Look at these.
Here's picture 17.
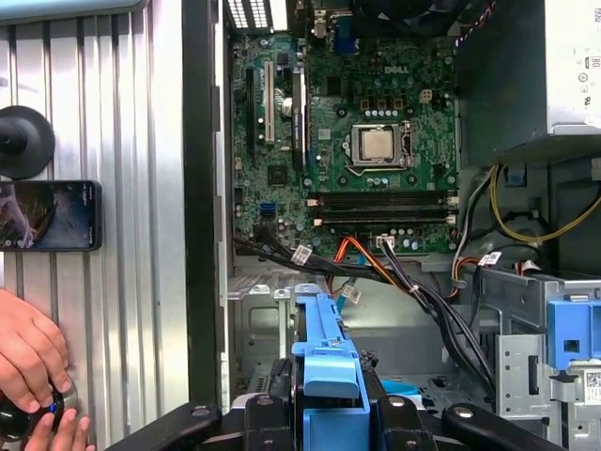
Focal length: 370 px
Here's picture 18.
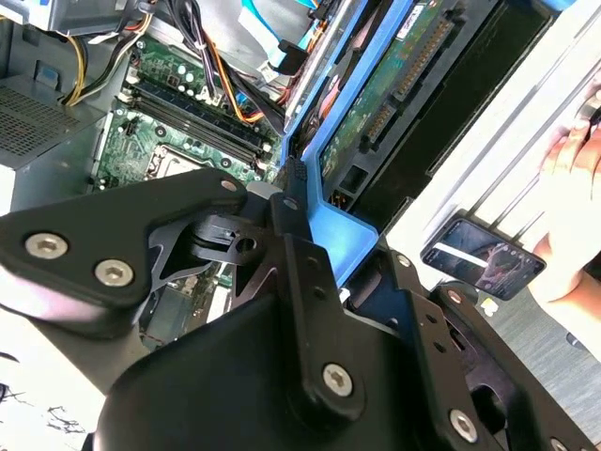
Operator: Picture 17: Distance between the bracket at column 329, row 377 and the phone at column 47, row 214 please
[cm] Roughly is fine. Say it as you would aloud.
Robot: forty-two centimetres
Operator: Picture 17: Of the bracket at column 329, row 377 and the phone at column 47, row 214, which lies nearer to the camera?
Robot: the bracket
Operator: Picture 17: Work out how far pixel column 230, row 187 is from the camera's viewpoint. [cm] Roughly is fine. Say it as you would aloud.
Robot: thirty-nine centimetres
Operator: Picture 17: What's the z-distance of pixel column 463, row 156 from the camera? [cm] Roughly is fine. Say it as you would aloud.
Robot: forty-one centimetres
